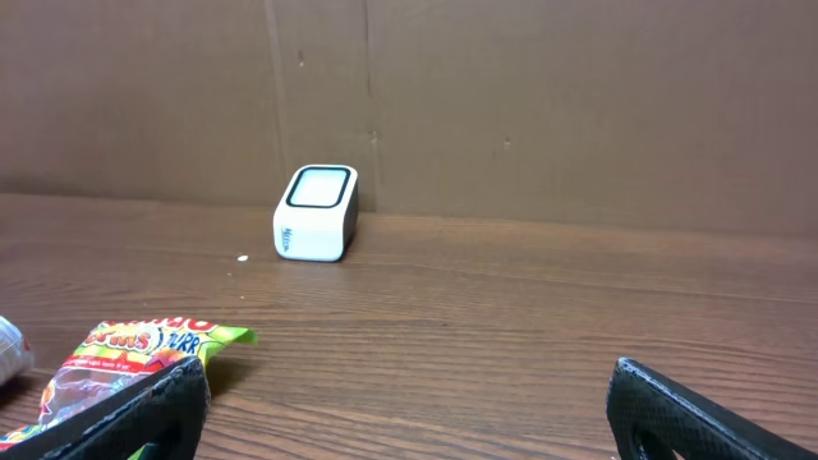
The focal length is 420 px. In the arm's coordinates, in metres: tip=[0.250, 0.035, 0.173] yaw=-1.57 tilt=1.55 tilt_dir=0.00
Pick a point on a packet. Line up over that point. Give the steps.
Packet: at (125, 350)
Going straight down, the gripper lands: below the image
Offset right in the image: about -0.214 m
Offset up in the image: about 0.166 m
Image right, in the arm's axes = (cos(yaw), sin(yaw)) = (cos(-1.57), sin(-1.57)) = (0.001, -1.000)
Image up, in the arm's axes = (-sin(yaw), cos(yaw)) = (1.000, 0.001)
Move = offset right * image right + offset up * image up = -0.214 * (0.001, -1.000) + 0.166 * (1.000, 0.001) = (0.166, 0.214) m
Target = tip + move = (0.250, 0.035) + (0.166, 0.214) = (0.416, 0.249) m
Length of the move = sqrt(0.166^2 + 0.214^2) = 0.271 m
Already lined up (within 0.02 m)? 0.271 >= 0.02, so no
